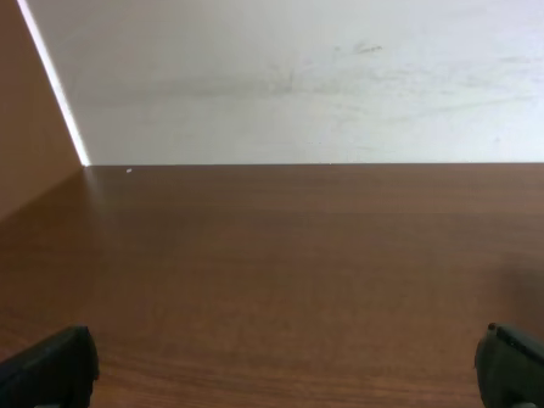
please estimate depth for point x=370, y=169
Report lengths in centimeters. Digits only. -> 59.7
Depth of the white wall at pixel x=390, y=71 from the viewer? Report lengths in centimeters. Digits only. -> 54.3
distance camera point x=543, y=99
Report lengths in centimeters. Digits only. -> 50.9
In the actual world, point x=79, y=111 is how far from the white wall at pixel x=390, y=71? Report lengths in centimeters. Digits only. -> 52.3
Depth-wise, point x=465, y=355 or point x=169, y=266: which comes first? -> point x=465, y=355
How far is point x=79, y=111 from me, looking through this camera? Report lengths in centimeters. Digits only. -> 70.1
